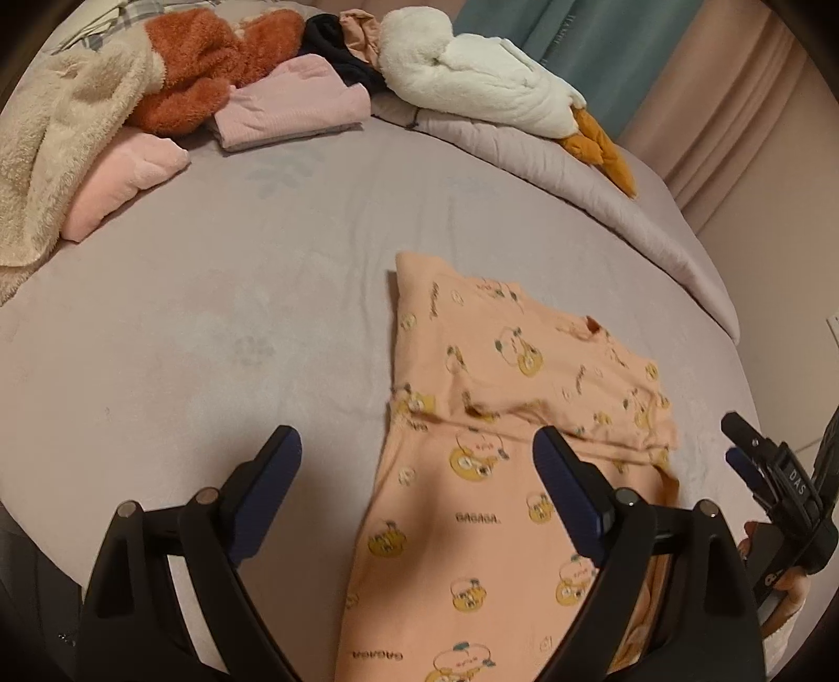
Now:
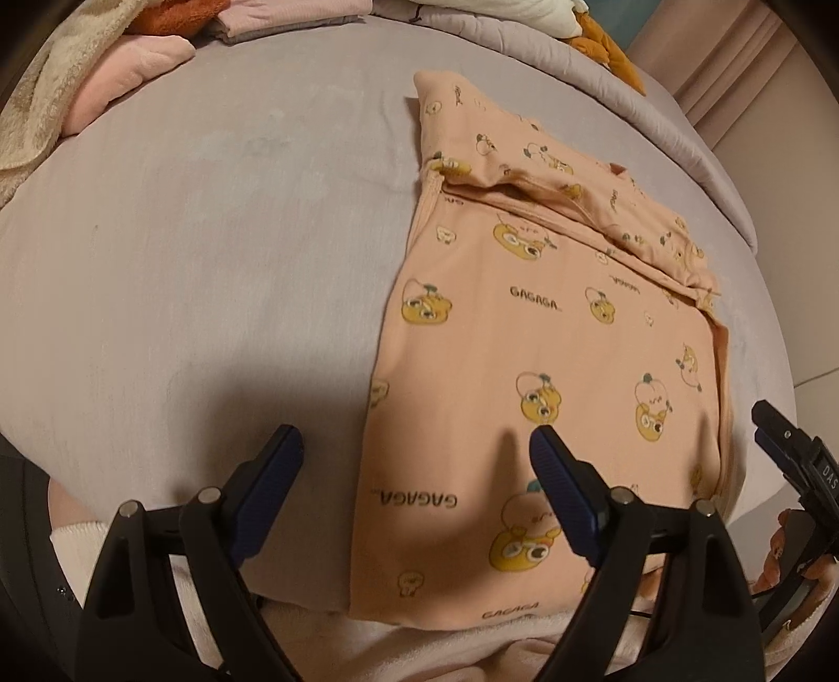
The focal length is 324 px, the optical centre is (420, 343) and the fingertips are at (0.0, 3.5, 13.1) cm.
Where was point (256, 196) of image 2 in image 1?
[249, 423]
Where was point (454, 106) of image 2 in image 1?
[428, 319]
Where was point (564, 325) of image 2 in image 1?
[501, 535]
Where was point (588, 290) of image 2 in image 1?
[530, 496]
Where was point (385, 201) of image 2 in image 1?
[358, 430]
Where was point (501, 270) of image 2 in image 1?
[451, 499]
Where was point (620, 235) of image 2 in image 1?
[574, 431]
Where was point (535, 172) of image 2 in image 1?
[493, 399]
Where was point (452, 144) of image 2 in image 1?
[421, 372]
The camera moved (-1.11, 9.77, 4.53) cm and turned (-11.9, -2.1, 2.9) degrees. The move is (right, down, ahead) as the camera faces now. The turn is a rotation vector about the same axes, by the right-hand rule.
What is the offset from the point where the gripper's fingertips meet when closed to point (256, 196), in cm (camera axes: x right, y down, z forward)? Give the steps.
In image 1: (249, 423)
Lens distortion: too large to triangulate
Depth ≈ 14.7 cm
Right of the camera ≈ -9.0 cm
Down from the camera ≈ -8.0 cm
From the fingertips = (right, down, depth) − fingertips = (-9.0, -8.0, 14.7) − (0.0, 3.5, 13.1) = (-9.0, -11.5, 1.6) cm
Between the fingers? no
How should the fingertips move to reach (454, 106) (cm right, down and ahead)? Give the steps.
In image 1: (428, 319)
Lens distortion: too large to triangulate
Depth ≈ 18.0 cm
Right of the camera ≈ 2.4 cm
Down from the camera ≈ -16.6 cm
From the fingertips = (right, down, depth) − fingertips = (2.4, -16.6, 18.0) − (0.0, 3.5, 13.1) = (2.4, -20.1, 4.9) cm
Between the fingers? no
